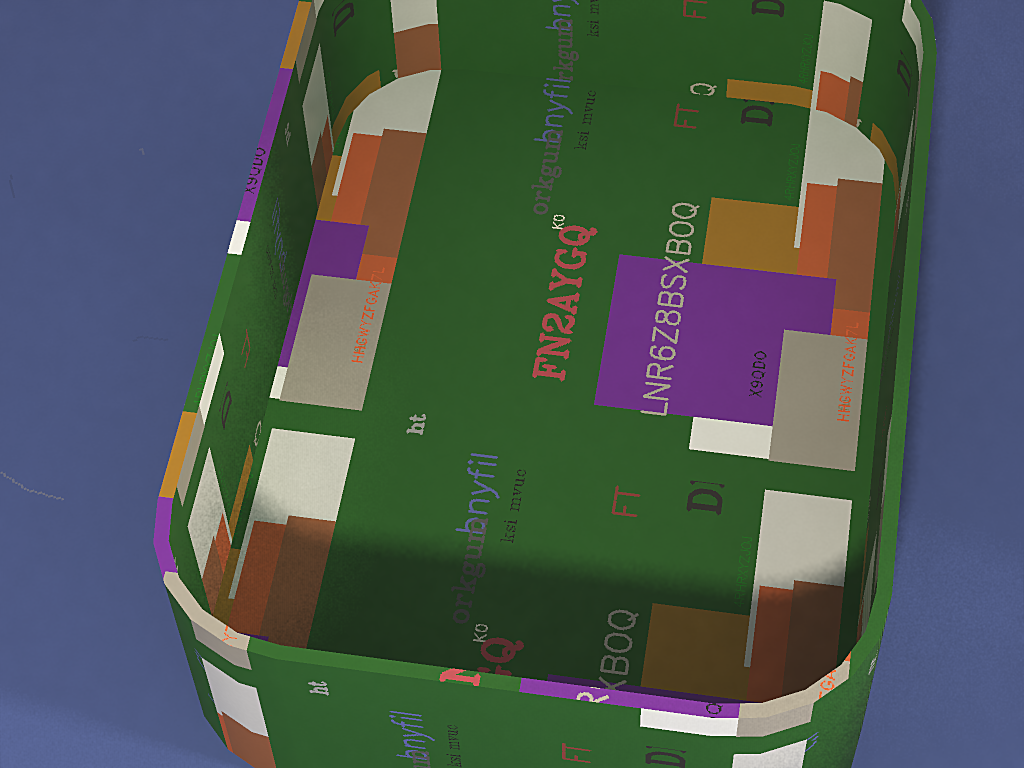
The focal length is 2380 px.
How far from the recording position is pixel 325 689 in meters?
0.42

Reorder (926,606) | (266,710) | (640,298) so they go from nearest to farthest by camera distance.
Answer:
(266,710), (926,606), (640,298)

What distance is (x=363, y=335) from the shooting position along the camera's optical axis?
51.6 cm

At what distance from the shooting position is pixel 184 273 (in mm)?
530

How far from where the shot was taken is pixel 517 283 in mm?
523

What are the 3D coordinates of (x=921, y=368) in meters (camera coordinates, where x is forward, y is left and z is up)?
(0.511, -0.088, 0.003)

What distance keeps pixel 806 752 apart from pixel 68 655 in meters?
0.15

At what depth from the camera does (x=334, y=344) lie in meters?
0.52

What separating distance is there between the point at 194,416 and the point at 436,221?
107 millimetres

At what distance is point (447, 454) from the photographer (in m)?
0.50

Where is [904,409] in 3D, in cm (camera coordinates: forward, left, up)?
(44.2, -7.3, -0.5)

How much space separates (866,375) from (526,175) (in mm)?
91

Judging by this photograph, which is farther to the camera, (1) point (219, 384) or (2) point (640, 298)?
(2) point (640, 298)

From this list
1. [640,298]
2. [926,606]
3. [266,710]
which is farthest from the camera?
[640,298]

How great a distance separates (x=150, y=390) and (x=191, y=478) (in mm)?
70

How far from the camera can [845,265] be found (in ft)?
1.72

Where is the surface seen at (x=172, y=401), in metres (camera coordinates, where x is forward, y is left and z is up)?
(0.511, 0.073, -0.004)

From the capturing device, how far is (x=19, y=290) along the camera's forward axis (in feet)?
1.73

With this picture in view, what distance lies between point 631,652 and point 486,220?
0.369 feet

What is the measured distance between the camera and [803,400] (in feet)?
1.65

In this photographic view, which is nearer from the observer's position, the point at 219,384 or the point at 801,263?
the point at 219,384

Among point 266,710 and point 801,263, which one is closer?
point 266,710

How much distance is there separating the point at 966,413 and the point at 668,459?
2.56 inches
